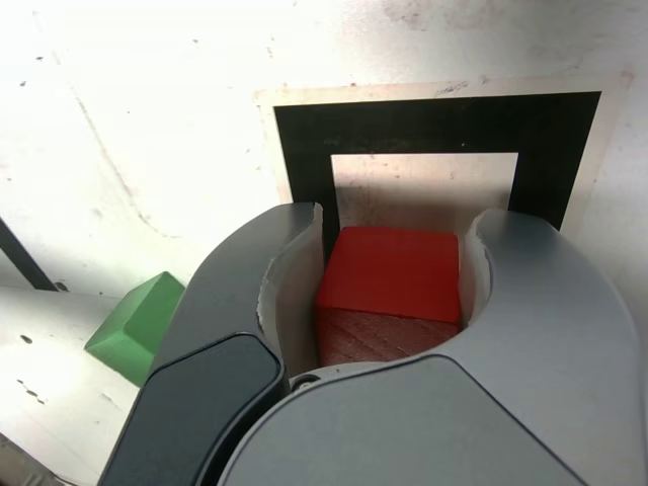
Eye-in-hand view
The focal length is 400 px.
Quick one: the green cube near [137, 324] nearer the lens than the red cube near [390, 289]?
No.
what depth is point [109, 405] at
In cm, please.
About 35.3 centimetres.
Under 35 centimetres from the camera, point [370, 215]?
Yes.
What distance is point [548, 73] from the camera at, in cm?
About 10.9 centimetres.
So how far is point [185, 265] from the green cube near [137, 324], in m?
About 0.036 metres.
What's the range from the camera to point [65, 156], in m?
About 0.172 metres.
